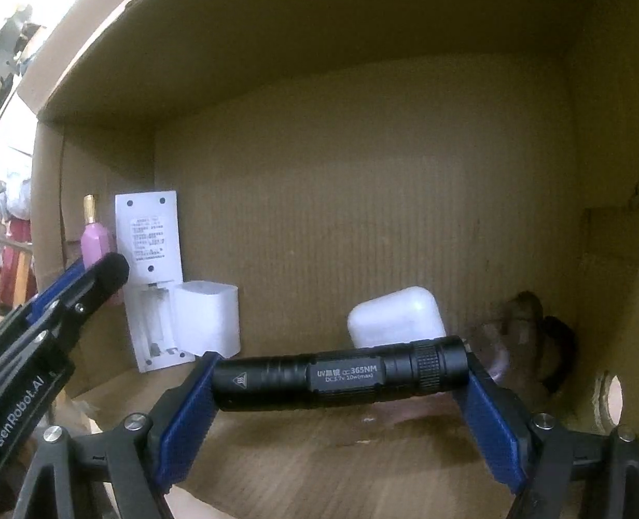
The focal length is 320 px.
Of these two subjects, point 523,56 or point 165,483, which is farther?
point 523,56

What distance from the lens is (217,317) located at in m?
0.172

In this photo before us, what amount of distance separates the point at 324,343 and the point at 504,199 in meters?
0.114

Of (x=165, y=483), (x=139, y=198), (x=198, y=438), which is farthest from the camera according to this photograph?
(x=139, y=198)

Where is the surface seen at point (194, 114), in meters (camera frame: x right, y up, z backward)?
(-0.086, 0.098, -0.189)

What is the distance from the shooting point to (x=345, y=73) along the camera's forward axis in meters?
0.145

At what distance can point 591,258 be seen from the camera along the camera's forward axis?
0.100 meters

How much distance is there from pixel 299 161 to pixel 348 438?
0.137 m

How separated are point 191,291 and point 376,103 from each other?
0.470ft

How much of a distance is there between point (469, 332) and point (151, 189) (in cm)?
22.9

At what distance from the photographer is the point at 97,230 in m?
0.138

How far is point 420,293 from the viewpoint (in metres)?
0.131

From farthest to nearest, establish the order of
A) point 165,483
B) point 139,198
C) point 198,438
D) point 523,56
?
point 139,198 > point 523,56 > point 198,438 > point 165,483

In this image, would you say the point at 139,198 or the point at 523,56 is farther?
the point at 139,198

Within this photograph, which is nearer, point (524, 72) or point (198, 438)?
point (198, 438)

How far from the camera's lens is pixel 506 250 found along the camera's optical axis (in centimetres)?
12.3

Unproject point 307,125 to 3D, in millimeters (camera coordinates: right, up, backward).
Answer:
(-7, 70, -158)

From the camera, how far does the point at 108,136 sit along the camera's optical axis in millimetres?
175

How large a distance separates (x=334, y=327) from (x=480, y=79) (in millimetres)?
143

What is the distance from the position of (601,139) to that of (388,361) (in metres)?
0.119

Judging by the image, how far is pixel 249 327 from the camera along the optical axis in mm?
186

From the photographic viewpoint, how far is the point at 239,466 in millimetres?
109

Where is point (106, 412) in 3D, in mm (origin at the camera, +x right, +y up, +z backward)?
(-124, -85, -138)
